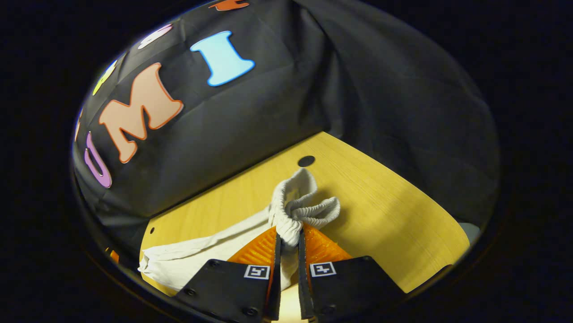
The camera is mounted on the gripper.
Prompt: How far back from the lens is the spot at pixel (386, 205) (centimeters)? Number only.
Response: 22.6

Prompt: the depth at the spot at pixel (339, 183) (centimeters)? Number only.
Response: 33.7

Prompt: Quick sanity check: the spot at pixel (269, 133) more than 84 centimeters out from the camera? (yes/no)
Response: no

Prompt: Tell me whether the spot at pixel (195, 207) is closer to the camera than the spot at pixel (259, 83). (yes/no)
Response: no

